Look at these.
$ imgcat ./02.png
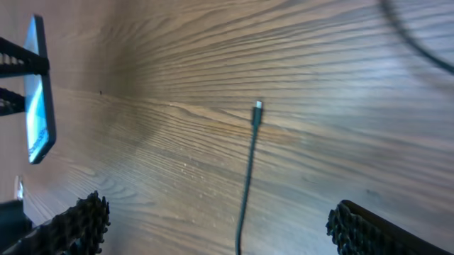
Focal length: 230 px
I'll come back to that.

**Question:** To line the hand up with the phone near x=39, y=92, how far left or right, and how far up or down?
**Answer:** left: 19.3 centimetres, up: 0.5 centimetres

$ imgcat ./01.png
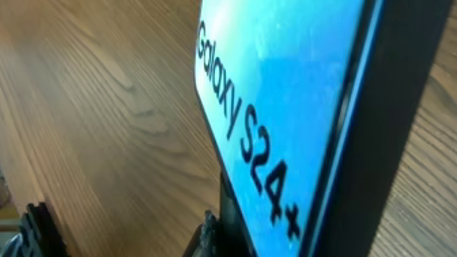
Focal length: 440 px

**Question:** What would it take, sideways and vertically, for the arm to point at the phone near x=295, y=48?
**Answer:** right: 0.7 centimetres, up: 4.8 centimetres

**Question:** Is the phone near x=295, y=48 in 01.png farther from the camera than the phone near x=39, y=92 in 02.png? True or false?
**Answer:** false

